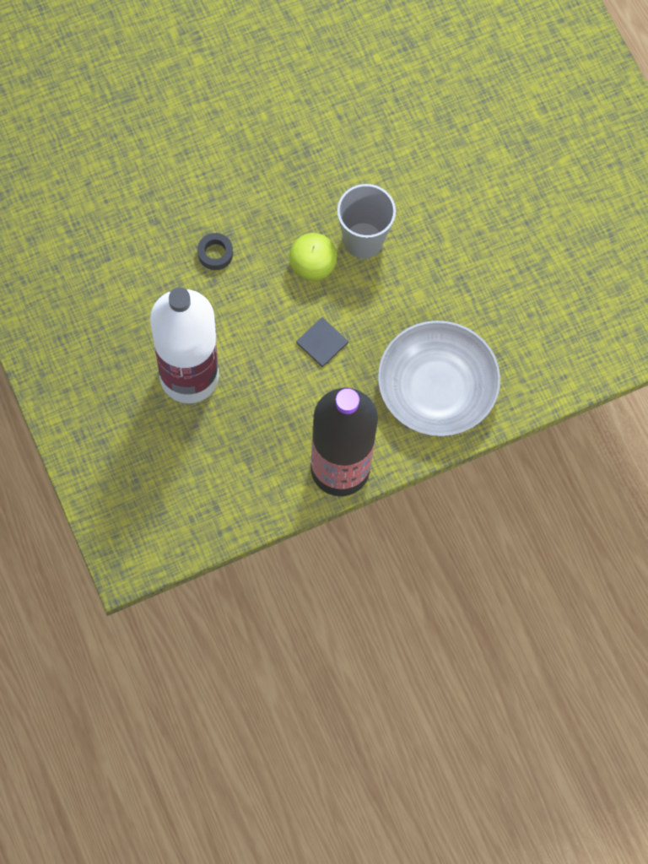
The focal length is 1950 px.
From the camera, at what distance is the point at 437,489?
3710 millimetres

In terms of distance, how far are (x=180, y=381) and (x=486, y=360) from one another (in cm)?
46.0

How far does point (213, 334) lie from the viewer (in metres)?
2.723

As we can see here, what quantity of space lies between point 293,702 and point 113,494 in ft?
2.843

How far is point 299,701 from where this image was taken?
357.9 cm

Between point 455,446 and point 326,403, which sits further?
point 455,446

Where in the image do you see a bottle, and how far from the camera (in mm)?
(342,441), 2631 mm

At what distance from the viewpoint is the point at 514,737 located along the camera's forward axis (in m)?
3.568

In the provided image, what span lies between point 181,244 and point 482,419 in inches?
21.12

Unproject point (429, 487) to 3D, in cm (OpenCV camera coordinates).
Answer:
(20.1, 10.5, 371.2)

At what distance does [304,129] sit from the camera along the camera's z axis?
9.988 ft

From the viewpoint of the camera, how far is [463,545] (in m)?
3.678

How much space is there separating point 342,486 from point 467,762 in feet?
3.072

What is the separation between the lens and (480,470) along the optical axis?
3.724m

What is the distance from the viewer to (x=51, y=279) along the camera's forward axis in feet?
9.700

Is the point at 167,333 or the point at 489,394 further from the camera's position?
the point at 489,394

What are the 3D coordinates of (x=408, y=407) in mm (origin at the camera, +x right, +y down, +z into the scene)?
(126, -36, 2898)

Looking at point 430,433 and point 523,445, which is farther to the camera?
point 523,445
